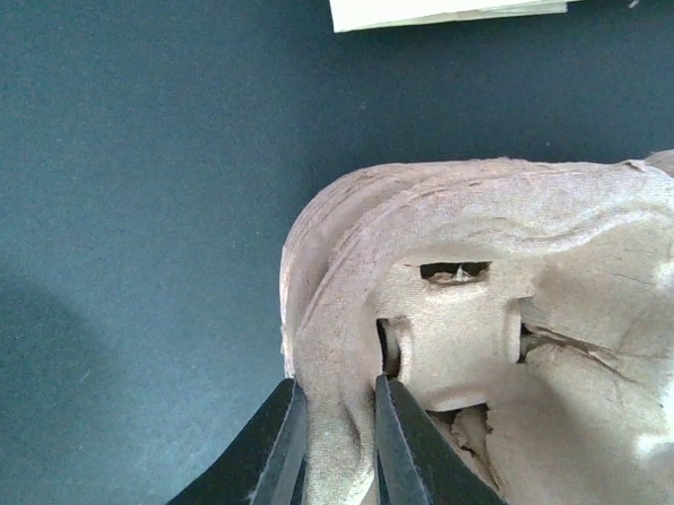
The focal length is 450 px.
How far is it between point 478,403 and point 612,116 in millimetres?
144

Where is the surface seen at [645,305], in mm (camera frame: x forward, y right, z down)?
(115, 81, 14)

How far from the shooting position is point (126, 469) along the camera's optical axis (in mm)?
192

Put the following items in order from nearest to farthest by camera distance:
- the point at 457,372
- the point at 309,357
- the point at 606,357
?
1. the point at 309,357
2. the point at 606,357
3. the point at 457,372

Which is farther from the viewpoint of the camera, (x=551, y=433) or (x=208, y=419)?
(x=208, y=419)

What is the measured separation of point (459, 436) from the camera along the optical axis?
0.145 meters

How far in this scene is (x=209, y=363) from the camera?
7.42 inches

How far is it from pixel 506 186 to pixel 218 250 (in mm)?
118

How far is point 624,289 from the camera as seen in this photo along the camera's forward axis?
0.118 m

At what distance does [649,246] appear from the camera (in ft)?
0.361

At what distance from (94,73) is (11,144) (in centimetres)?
3.9

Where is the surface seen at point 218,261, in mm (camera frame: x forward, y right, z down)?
(180, -48, 4)

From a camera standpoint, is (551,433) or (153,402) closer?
(551,433)

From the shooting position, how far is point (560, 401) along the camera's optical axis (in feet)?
0.441

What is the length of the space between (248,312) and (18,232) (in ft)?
0.297

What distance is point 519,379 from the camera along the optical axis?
14.4 cm

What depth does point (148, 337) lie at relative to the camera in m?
0.182

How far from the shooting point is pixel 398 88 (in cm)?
17.9

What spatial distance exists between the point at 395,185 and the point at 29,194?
0.456 ft

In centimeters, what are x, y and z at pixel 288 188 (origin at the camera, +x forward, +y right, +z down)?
(17.9, -1.9, -2.6)

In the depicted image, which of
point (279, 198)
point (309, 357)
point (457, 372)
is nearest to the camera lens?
point (309, 357)

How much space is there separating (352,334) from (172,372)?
121 millimetres

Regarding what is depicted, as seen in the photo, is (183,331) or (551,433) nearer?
(551,433)
